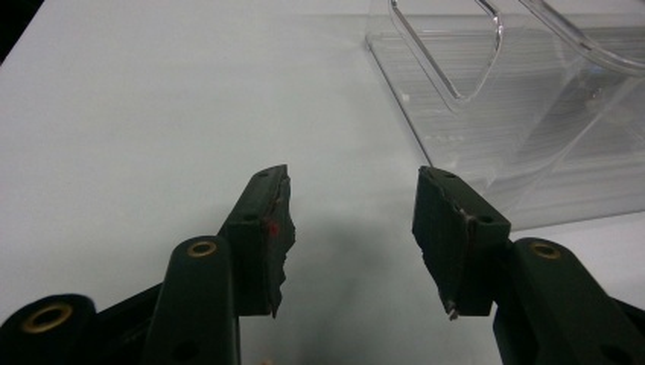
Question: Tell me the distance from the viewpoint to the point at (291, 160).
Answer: About 15.6 cm

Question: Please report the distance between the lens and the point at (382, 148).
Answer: About 16.5 cm

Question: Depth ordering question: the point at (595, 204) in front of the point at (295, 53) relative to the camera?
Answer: Yes

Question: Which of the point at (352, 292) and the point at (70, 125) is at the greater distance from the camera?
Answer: The point at (70, 125)

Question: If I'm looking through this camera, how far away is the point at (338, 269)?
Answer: About 12.4 cm

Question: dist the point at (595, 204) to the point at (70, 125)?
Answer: About 24.8 cm

